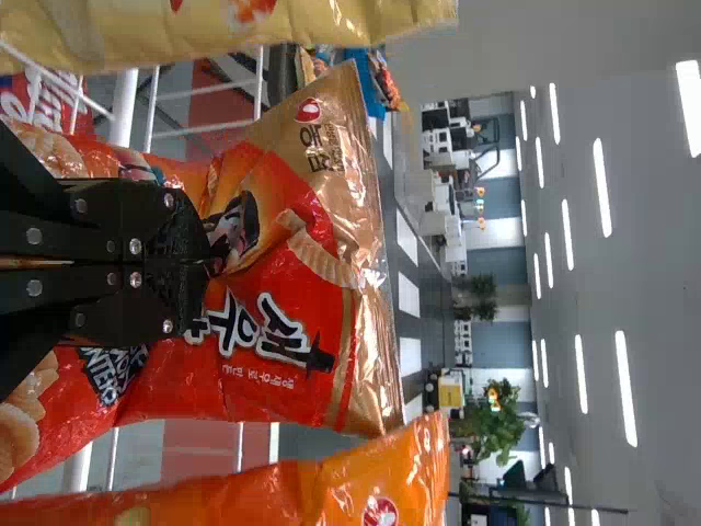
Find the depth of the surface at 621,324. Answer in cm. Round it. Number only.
422
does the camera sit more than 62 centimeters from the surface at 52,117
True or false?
false
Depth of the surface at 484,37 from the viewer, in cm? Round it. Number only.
184
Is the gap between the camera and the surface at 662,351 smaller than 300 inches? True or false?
true
